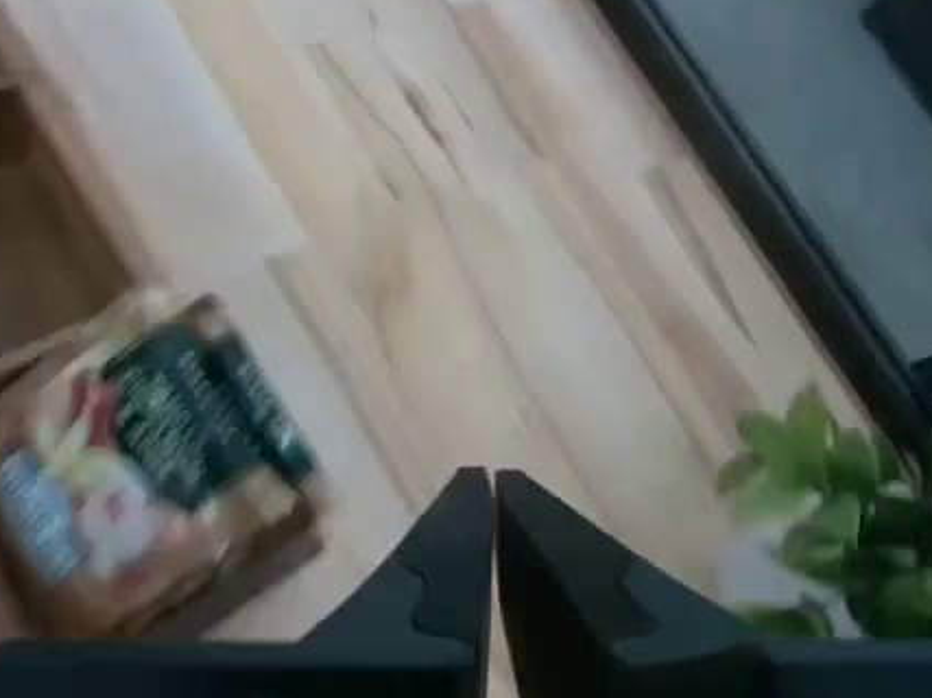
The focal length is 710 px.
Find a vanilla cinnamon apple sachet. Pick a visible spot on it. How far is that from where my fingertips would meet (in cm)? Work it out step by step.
Where the fingertips would meet: at (494, 492), depth ~ 10.9 cm
Vanilla cinnamon apple sachet: at (132, 463), depth ~ 16.7 cm
Ahead = object depth - fingertip depth = 16.7 - 10.9 = 5.8 cm
Right of the fingertips ~ -8.0 cm
Down from the fingertips ~ 0.3 cm
Total distance = sqrt(ahead**2 + right**2 + down**2) = sqrt(5.8**2 + (-8.0)**2 + 0.3**2) = 9.9 cm
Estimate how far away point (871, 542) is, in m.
0.209
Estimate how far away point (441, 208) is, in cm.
30.4
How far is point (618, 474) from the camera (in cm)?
29.2
